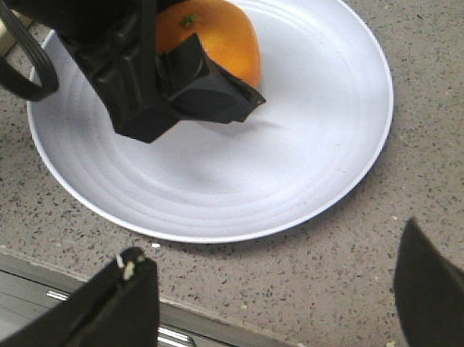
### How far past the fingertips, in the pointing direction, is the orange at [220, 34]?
Looks like 6.9 inches.

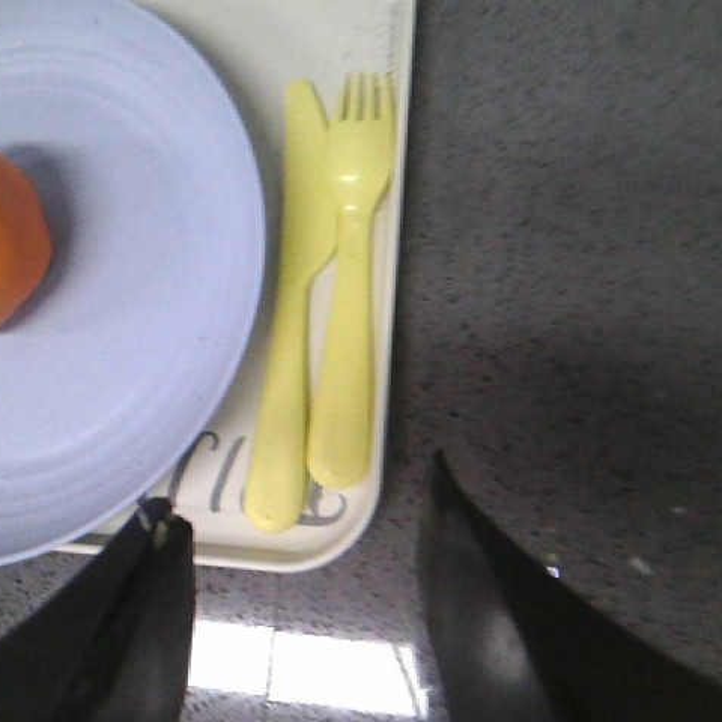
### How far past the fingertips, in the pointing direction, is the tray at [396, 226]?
Looks like 6.6 inches.

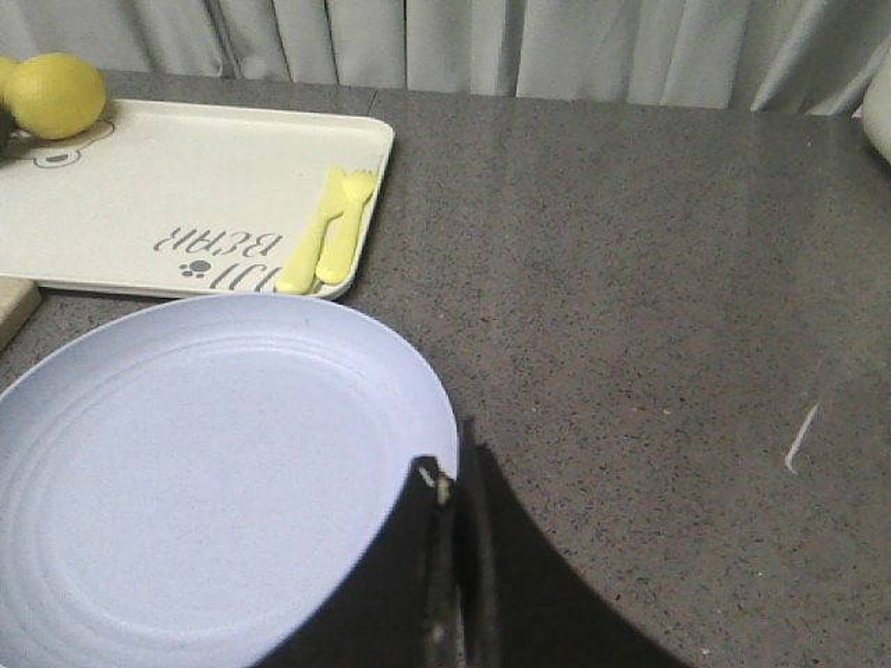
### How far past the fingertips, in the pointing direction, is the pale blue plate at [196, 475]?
Looks like 7.7 inches.

